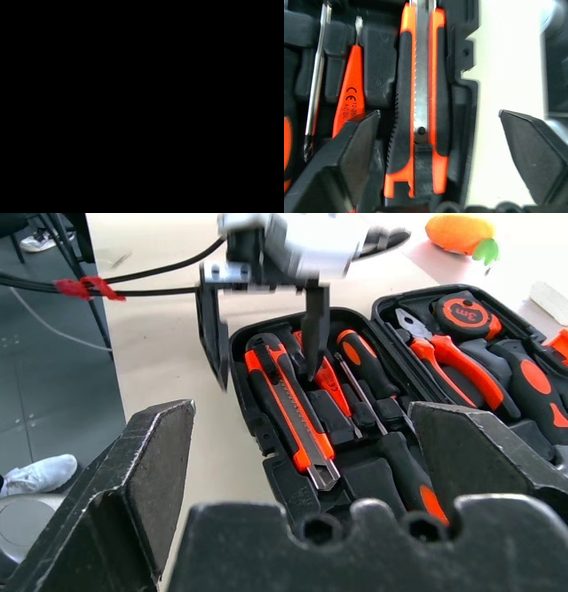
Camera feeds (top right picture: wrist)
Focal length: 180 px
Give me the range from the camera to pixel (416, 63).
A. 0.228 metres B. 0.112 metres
B. 0.112 metres
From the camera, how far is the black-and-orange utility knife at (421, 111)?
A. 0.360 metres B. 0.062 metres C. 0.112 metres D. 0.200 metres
C. 0.112 metres
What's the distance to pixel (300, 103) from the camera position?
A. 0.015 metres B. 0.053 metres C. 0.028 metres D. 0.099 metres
D. 0.099 metres
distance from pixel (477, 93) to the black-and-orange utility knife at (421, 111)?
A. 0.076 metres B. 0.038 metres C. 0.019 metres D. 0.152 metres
B. 0.038 metres
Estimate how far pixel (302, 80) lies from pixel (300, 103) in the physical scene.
0.014 metres
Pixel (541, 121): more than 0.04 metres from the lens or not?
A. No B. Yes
B. Yes
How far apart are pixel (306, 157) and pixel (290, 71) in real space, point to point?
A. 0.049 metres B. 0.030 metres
A. 0.049 metres
